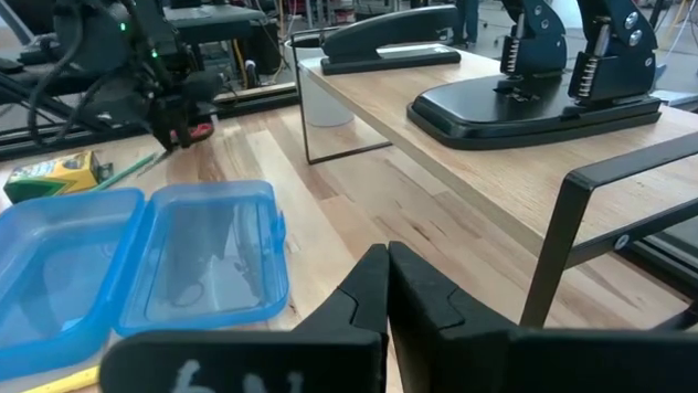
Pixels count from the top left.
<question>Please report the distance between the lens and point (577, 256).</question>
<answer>Roughly 146 mm from the viewpoint.</answer>
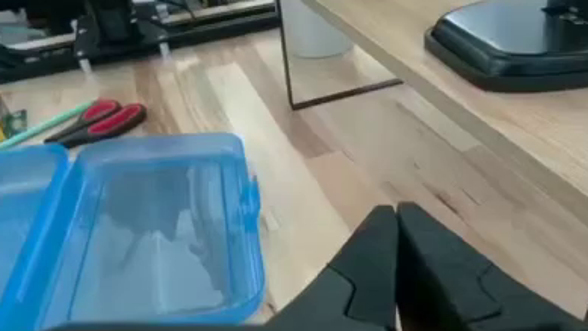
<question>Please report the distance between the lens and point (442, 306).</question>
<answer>Roughly 68 mm from the viewpoint.</answer>
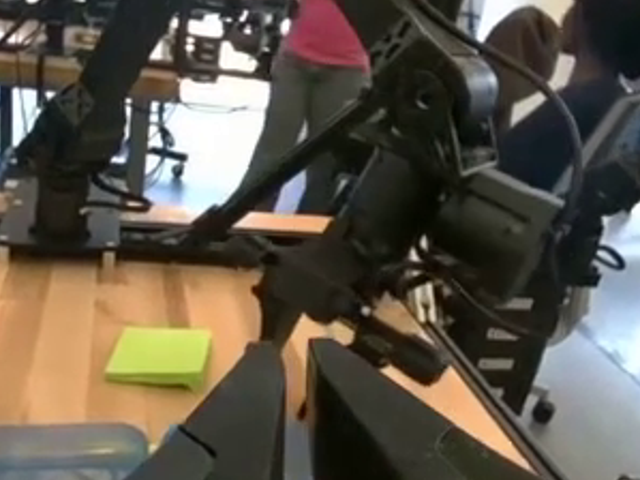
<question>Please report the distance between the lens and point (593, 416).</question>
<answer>Roughly 2310 mm from the viewpoint.</answer>
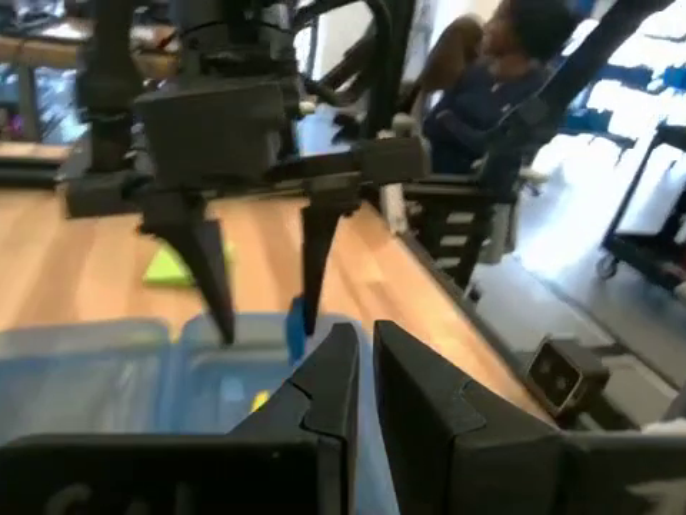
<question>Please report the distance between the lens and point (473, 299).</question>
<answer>Roughly 2222 mm from the viewpoint.</answer>
